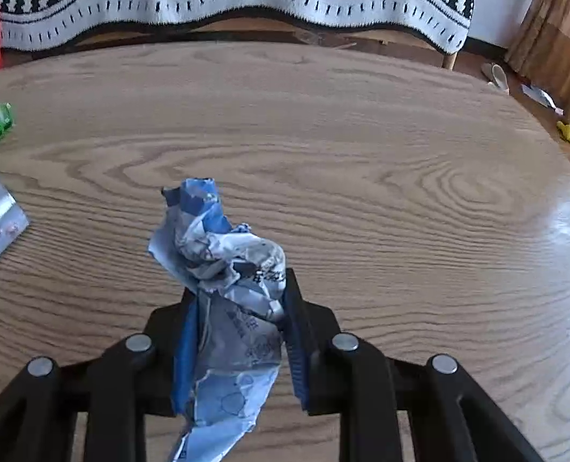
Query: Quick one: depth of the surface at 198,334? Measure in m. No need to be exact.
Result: It's roughly 0.10 meters from the lens.
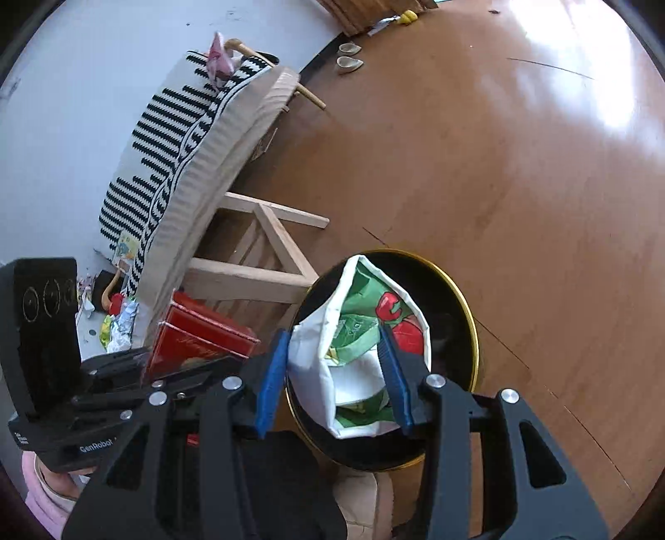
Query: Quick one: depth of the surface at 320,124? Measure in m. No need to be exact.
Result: It's roughly 1.13 meters from the lens.
